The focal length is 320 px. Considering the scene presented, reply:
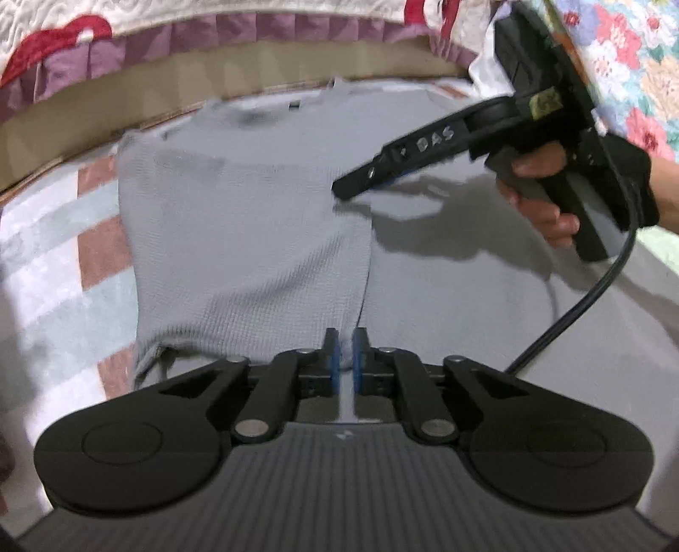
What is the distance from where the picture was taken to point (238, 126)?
0.321 m

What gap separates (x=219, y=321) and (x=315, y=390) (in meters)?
0.097

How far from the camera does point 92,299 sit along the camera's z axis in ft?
0.617

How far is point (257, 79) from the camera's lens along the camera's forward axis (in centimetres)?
39.6

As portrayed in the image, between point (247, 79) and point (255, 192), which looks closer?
point (255, 192)

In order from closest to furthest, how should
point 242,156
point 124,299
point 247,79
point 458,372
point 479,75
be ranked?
point 458,372 → point 124,299 → point 242,156 → point 247,79 → point 479,75

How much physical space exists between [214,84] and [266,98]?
8.0cm

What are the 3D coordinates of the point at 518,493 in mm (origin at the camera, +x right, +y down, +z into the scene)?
(30, 40, 37)

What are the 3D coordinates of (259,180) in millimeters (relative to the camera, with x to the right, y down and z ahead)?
(-73, -74, 259)

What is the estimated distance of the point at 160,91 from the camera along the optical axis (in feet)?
0.980

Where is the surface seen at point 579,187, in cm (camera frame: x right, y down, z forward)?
(17.0, -5.6, 17.5)

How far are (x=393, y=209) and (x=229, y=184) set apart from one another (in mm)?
141

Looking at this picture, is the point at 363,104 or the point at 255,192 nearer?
the point at 255,192

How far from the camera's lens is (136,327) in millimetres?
182

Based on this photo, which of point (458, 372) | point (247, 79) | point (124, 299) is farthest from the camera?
point (247, 79)

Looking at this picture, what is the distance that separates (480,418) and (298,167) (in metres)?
0.262

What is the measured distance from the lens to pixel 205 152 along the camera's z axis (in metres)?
0.282

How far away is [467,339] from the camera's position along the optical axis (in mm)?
189

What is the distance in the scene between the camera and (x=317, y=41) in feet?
1.336

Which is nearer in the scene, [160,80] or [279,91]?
[160,80]

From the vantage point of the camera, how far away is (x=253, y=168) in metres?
0.267

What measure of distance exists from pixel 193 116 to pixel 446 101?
0.395 m

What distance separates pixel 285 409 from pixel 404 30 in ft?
1.964
